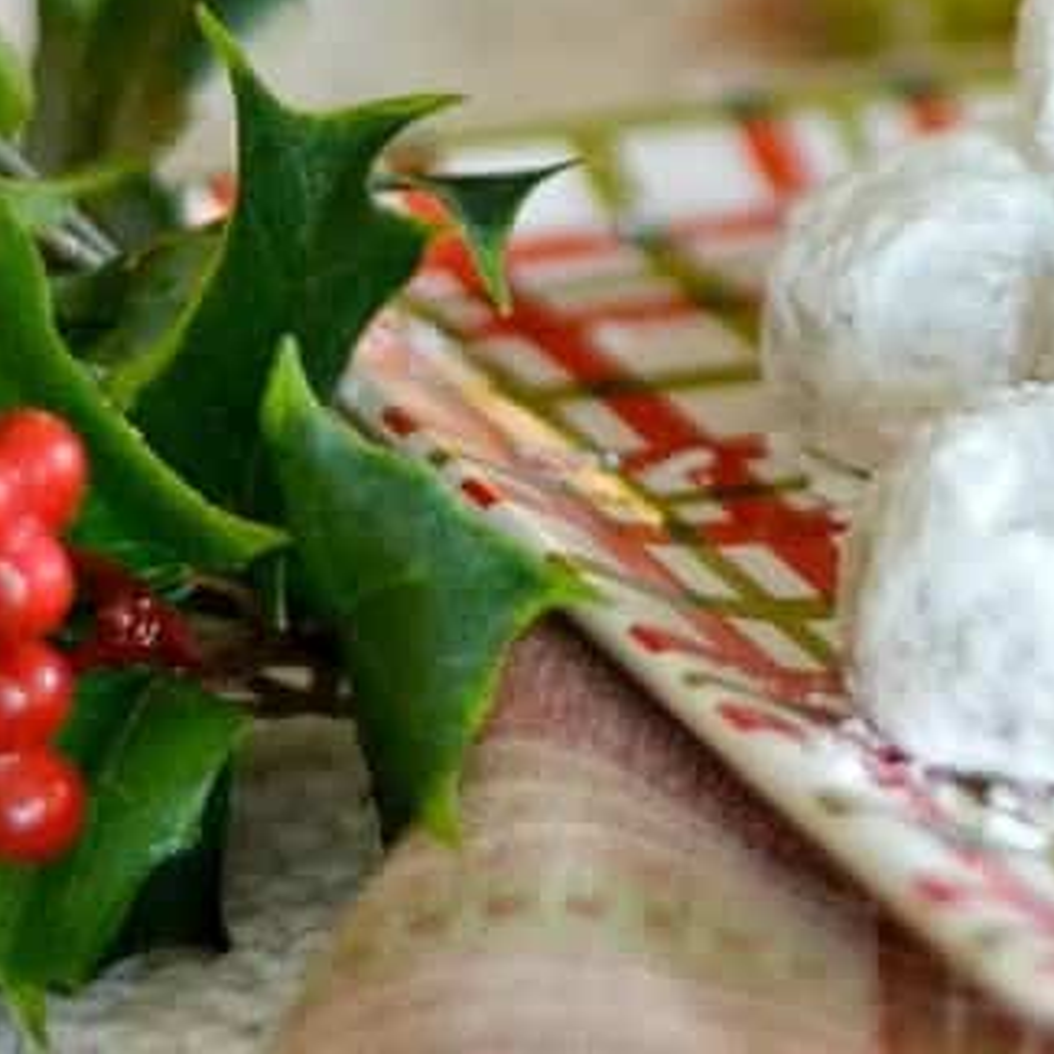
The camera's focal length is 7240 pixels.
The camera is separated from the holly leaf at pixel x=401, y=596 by 513 millimeters.
